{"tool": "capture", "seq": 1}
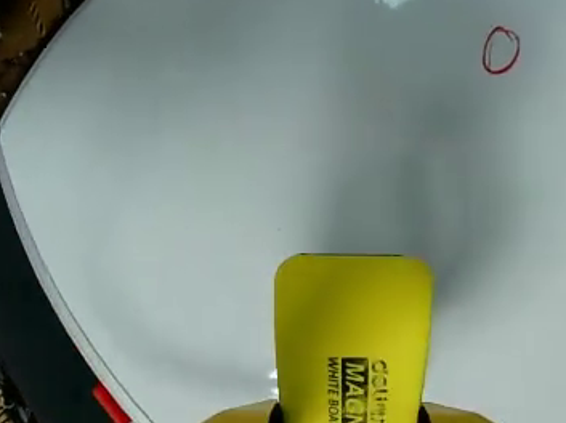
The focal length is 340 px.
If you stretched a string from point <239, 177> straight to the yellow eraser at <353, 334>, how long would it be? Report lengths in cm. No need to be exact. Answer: 12cm
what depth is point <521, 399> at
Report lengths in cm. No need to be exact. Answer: 14cm
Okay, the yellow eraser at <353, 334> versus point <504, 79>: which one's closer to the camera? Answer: The yellow eraser at <353, 334>
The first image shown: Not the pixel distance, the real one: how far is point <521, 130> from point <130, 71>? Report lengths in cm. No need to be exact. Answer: 26cm
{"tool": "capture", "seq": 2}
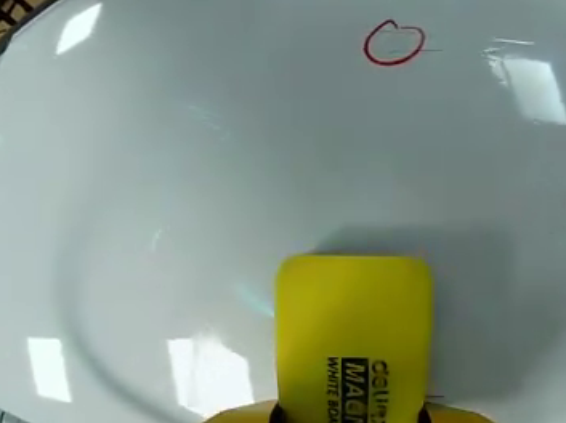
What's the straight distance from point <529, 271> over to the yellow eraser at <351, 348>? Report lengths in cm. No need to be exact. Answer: 8cm
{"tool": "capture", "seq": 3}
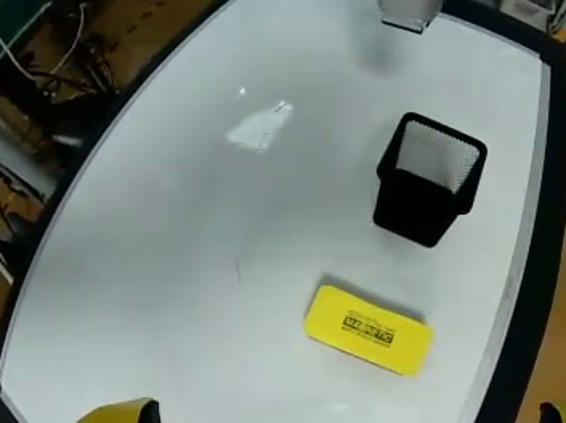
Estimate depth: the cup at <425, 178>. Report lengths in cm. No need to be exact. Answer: 34cm
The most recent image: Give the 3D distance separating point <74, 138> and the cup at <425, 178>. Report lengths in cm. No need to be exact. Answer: 130cm
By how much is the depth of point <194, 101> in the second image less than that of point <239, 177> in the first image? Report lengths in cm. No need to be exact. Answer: 4cm
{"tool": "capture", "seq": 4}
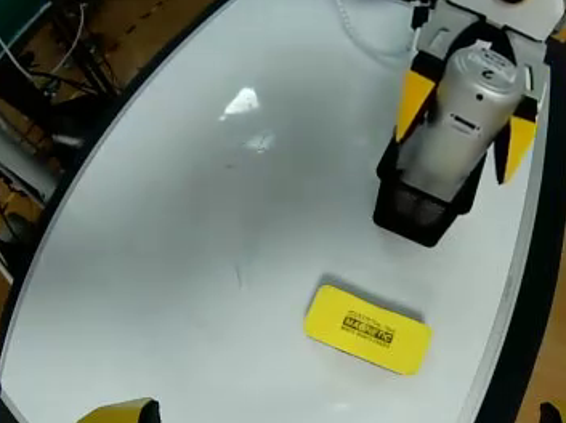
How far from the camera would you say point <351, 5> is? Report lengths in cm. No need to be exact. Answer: 51cm
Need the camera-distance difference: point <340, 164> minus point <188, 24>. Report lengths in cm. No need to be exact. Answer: -18cm
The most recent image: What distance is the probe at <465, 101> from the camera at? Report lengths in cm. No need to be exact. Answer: 16cm
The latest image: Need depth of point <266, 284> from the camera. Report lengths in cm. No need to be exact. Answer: 33cm
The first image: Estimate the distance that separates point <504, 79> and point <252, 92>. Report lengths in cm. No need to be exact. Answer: 15cm
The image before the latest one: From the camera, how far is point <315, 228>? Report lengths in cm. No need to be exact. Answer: 35cm
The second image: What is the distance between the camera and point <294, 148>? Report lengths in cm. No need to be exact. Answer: 14cm
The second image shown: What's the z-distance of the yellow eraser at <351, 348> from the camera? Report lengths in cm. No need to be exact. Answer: 9cm
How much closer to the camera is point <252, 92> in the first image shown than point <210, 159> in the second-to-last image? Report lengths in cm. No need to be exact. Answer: 21cm
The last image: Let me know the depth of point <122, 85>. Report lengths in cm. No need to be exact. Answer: 169cm
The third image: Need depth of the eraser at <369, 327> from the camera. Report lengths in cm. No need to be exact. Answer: 27cm
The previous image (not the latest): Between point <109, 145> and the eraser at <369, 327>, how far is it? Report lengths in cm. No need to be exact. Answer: 43cm
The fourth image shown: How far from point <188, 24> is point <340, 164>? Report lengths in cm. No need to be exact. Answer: 44cm
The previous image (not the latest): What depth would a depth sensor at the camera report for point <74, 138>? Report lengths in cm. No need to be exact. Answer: 114cm
